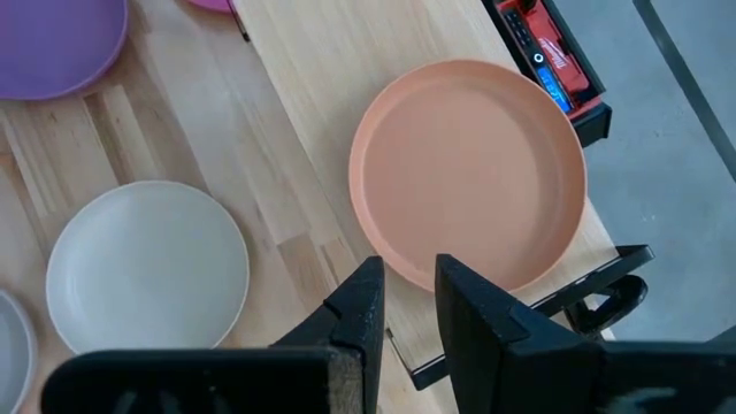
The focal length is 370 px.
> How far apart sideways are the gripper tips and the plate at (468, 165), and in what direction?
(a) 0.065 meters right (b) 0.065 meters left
(a)
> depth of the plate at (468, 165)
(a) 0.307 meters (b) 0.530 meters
(a)
